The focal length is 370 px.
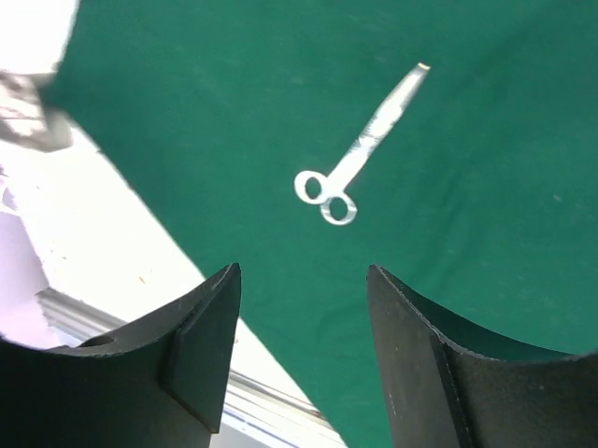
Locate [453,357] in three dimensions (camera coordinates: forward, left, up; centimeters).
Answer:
(6.4, -2.6, -2.2)

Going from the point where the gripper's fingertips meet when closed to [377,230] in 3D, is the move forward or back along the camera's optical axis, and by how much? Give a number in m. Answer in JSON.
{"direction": "forward", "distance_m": 0.145}

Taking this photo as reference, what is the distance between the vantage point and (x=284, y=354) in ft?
1.354

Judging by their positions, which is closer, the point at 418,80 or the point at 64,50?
the point at 418,80

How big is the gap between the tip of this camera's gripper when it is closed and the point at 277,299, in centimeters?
23.9

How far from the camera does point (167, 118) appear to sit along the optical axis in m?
0.351

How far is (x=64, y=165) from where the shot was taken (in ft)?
1.558

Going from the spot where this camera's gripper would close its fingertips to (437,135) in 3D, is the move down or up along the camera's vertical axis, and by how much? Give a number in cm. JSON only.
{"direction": "up", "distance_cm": 8.0}

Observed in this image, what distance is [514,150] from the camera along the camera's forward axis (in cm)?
22.6

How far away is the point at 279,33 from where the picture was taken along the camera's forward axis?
265mm

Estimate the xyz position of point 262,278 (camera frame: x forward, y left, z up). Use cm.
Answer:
(37.9, 4.6, -5.0)

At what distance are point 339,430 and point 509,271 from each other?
281 millimetres

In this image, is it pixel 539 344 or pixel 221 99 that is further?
pixel 221 99

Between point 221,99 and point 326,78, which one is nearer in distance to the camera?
point 326,78

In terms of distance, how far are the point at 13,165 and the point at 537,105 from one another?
65.8cm

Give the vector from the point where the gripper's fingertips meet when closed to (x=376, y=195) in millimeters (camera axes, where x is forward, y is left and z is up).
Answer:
(133, -55, 44)

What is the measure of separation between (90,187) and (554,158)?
19.39 inches

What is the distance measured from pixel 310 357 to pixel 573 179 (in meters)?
0.289

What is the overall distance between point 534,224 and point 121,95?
38.5cm

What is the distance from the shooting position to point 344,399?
396mm

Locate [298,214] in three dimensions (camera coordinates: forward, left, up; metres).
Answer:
(0.324, 0.007, 0.014)

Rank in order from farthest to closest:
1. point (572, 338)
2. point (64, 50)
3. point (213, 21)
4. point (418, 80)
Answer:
point (64, 50)
point (213, 21)
point (572, 338)
point (418, 80)

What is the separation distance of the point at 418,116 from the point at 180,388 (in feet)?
0.731

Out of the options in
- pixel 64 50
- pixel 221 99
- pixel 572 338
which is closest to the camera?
pixel 572 338

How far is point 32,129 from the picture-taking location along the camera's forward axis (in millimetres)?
462

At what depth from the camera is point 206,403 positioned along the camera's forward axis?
100mm

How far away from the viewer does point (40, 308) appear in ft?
2.315
